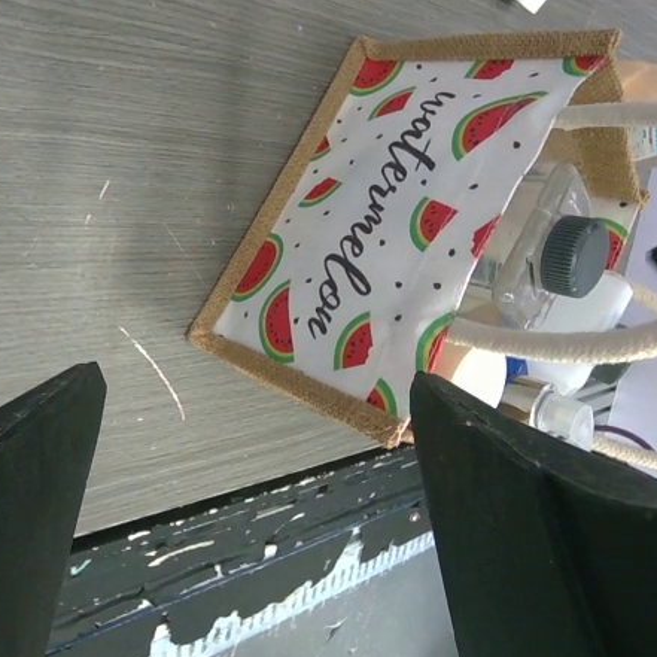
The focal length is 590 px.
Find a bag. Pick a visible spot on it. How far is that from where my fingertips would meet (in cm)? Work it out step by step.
Where the fingertips would meet: pixel (255, 376), depth: about 14.9 cm
Bag: pixel (338, 292), depth: about 29.1 cm
Forward = object depth - fingertip depth = 29.1 - 14.9 = 14.2 cm
Right of the fingertips: about 3.9 cm
Down from the fingertips: about -2.5 cm
Straight-line distance = sqrt(forward^2 + right^2 + down^2) = sqrt(14.2^2 + 3.9^2 + (-2.5)^2) = 14.9 cm
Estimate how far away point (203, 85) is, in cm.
31.5
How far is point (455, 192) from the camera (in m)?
0.272
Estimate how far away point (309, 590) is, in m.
0.486
